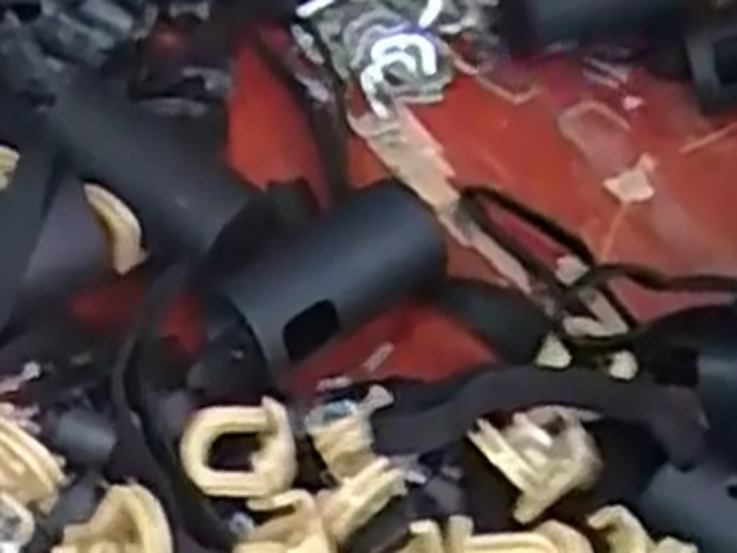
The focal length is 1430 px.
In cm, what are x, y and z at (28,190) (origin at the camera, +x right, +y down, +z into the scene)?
(-8.2, -2.1, 34.1)

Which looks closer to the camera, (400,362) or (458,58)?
(400,362)

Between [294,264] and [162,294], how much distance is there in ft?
0.11

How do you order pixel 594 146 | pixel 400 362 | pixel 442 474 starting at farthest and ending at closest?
pixel 594 146 > pixel 400 362 > pixel 442 474

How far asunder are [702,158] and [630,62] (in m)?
0.04

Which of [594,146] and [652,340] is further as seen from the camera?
[594,146]

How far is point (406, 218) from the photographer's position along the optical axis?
37.3 cm

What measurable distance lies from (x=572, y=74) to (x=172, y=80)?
123 millimetres

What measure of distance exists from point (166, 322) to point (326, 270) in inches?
1.69

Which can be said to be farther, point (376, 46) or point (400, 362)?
point (376, 46)

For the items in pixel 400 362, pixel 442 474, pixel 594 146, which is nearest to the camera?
pixel 442 474

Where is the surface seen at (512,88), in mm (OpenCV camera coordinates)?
(44, -57, 436)

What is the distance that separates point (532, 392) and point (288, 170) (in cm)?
10.8

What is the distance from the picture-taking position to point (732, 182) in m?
0.43

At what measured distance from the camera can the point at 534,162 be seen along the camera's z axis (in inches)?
16.53

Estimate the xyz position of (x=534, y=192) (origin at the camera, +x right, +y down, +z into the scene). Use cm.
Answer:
(4.8, -2.4, 41.3)

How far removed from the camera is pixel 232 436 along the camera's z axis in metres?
0.34

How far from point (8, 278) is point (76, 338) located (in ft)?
0.11

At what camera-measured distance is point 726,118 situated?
432 mm

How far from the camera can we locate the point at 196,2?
430 millimetres

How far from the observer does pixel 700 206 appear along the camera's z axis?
421mm

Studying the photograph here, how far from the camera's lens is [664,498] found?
1.068ft

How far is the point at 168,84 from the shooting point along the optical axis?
407mm
